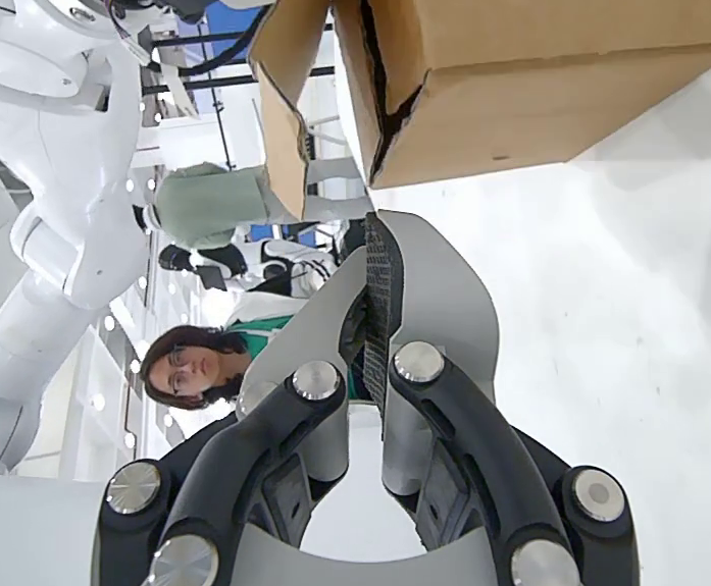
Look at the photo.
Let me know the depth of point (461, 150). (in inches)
around 5.5 in
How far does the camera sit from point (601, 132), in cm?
around 15.3 cm
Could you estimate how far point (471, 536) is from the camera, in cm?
around 6.6 cm
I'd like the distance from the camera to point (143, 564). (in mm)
around 69 mm
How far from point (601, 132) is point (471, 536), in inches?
around 5.4 in
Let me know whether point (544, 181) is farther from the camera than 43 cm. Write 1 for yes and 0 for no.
0
